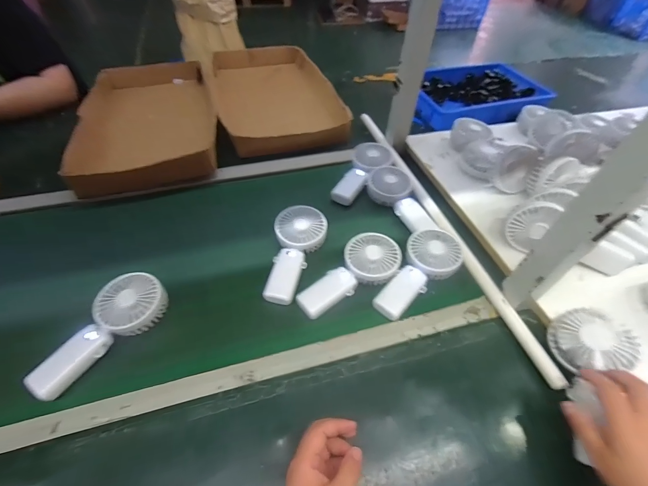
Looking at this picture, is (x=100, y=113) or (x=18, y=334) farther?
(x=100, y=113)

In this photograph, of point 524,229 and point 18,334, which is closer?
point 524,229

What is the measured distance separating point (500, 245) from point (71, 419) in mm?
653

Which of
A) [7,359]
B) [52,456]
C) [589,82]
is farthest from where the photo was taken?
[589,82]

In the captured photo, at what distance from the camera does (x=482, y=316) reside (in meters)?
0.480

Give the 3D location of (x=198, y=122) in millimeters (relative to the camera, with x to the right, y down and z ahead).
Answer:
(-330, -316, 820)

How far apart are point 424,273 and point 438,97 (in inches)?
25.23

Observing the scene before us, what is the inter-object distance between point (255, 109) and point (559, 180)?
32.29 inches

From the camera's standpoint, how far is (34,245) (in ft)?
2.223

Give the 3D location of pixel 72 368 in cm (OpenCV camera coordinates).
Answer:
(-31.5, 15.7, 39.1)

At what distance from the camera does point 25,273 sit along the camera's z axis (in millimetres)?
650

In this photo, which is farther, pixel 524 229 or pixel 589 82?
pixel 589 82

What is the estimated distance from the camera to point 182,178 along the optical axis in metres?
0.652

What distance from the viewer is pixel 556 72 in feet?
3.612

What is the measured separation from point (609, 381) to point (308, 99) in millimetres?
965

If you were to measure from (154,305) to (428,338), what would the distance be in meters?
0.391

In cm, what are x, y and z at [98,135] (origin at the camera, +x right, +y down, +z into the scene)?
(-50.7, -24.1, 70.2)

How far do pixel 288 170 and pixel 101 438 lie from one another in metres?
0.558

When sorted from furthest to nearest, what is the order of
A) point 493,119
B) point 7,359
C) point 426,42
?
1. point 493,119
2. point 7,359
3. point 426,42

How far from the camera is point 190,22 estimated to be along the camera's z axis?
64.14 inches

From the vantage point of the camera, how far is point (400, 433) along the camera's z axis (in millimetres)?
371

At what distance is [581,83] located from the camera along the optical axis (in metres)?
1.057

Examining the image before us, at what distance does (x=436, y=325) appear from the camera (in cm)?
46.9
